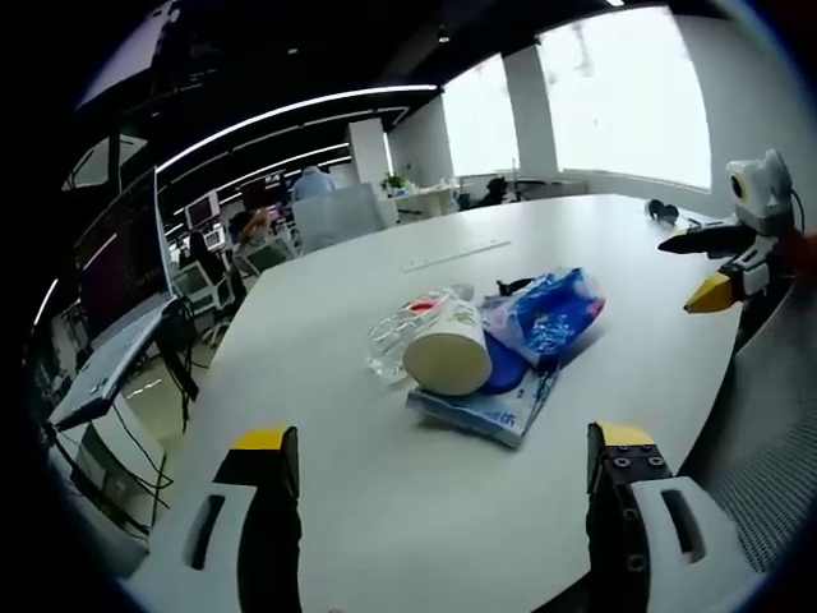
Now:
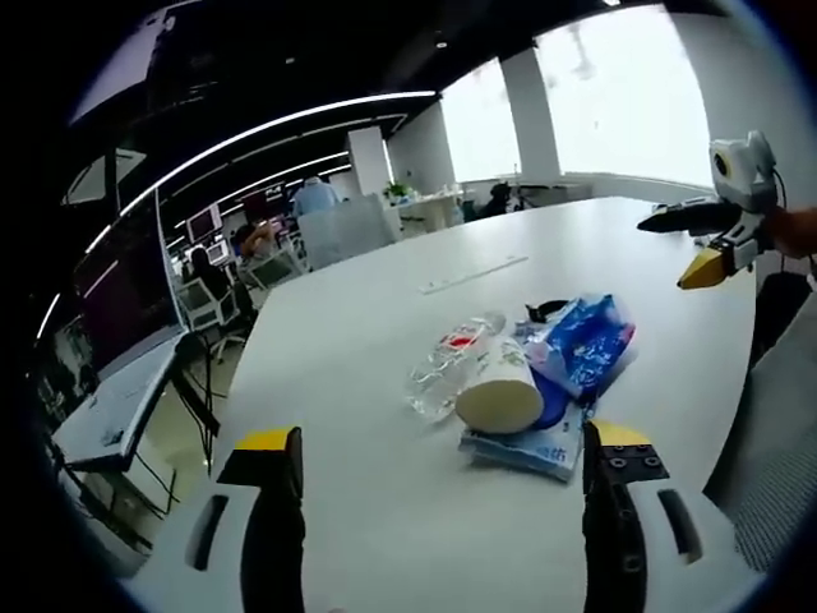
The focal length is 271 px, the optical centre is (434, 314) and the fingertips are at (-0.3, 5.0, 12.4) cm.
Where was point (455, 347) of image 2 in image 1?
[416, 312]
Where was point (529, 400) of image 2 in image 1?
[476, 359]
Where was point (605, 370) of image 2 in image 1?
[568, 341]
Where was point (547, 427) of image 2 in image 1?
[500, 392]
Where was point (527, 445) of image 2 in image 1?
[477, 407]
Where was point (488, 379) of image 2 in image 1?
[432, 332]
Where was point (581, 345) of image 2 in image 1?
[544, 315]
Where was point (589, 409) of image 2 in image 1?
[547, 378]
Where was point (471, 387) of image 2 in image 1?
[416, 340]
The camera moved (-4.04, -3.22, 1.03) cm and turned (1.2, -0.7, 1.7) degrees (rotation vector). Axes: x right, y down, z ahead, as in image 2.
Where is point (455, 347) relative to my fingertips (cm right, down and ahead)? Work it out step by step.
Same point in image 1: (416, 312)
Lens distortion: small
Corrected for the turn = (416, 312) rotated by (-1.2, 0.7, -1.7) degrees = (419, 318)
Disparity in x = 419 - 455 = -36 px
Pixels from centre = 419 - 434 = -15 px
Depth = (focal length * move right - pixels from centre * move ahead) / disparity = (271 * (-4.04) - (-15) * 1.03) / (-36) = (-1094.84 - (-15.45)) / (-36) = -1079.39 / (-36) = 30.0 cm
Right of the camera = (x - centre x) * depth / focal length = (455 - 434) * 30.0 / 271 = 2.3 cm
Down from the camera = (y - centre y) * depth / focal length = (347 - 314) * 30.0 / 271 = 3.7 cm
Offset = (right, down, depth) - fingertips = (2.3, 3.7, 30.0) - (-0.3, 5.0, 12.4) = (2.6, -1.3, 17.6) cm
Is that point where the fingertips would close? no
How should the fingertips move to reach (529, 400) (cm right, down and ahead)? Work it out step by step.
Same point in image 1: (476, 359)
Lens distortion: too large to triangulate
Estimated depth ≈ 20.7 cm
Right of the camera ≈ 7.8 cm
Down from the camera ≈ 7.2 cm
Offset = (right, down, depth) - fingertips = (7.8, 7.2, 20.7) - (-0.3, 5.0, 12.4) = (8.1, 2.2, 8.3) cm
Is that point where the fingertips would close? no
